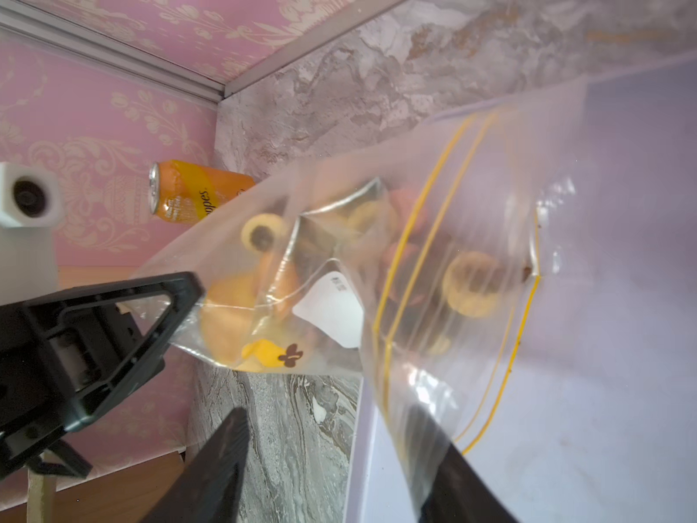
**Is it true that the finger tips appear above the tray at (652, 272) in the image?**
No.

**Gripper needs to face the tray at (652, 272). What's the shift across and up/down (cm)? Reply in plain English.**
12.4 cm to the right and 3.3 cm up to line up with the tray at (652, 272).

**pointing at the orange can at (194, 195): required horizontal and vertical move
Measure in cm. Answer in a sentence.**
Move 14.0 cm to the left and 0.2 cm up to align with the orange can at (194, 195).

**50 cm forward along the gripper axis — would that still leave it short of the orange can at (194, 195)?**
no

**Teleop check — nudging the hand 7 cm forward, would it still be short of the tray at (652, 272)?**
no

